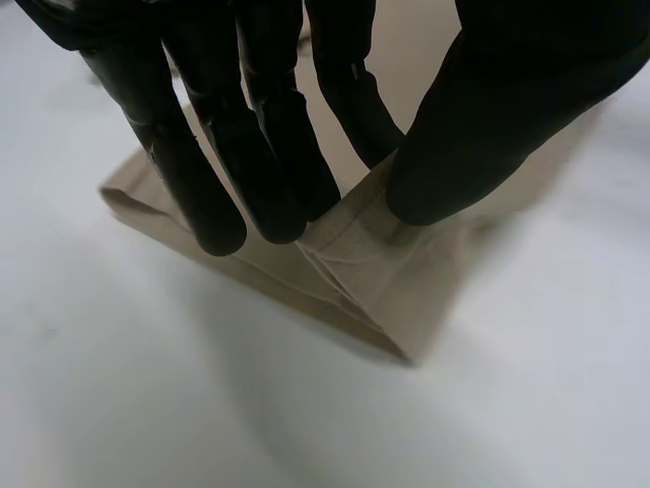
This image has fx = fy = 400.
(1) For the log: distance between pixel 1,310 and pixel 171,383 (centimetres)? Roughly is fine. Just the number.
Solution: 12
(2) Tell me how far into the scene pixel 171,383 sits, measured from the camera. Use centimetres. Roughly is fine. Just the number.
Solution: 19
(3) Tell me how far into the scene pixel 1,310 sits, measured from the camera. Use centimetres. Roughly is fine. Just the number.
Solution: 22
